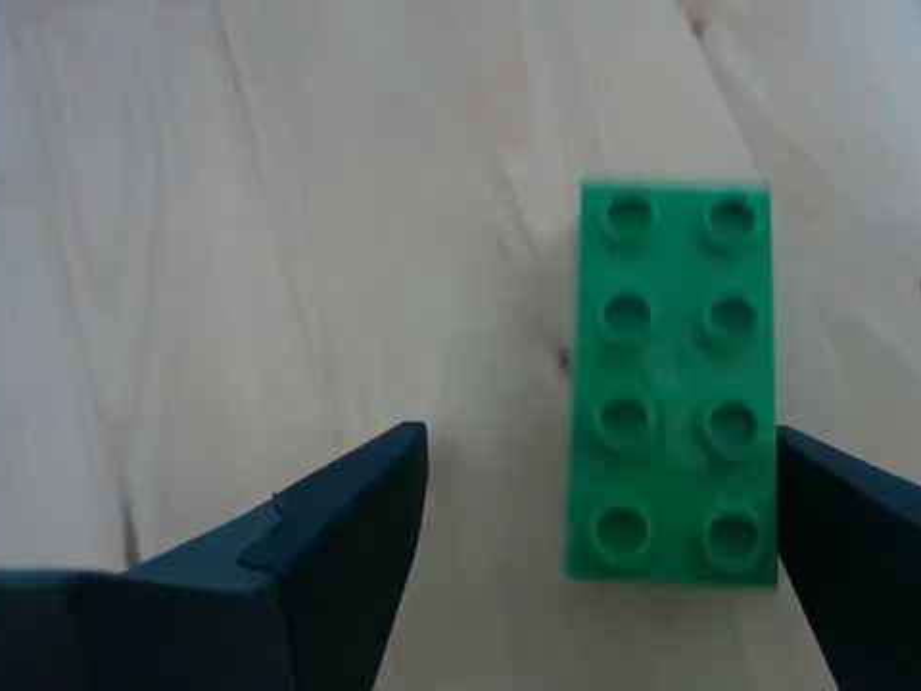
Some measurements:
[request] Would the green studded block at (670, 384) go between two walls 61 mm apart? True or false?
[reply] True
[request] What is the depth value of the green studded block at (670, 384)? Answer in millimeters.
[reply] 98 mm
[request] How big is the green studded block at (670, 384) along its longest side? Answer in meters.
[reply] 0.063 m
